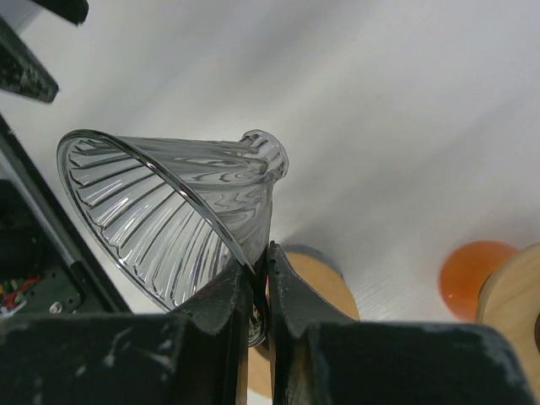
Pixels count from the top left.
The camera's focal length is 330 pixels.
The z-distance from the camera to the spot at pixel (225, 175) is 134 mm.
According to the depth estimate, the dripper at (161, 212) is 168 mm from the camera.
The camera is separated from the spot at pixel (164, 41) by 397 mm.
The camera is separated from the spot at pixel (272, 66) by 373 mm.
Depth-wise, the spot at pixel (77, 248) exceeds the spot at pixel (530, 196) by 95 mm.
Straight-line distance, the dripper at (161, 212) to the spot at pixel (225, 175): 53 mm.
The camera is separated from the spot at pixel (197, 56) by 389 mm.
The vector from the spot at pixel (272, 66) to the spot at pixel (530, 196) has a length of 301 mm.
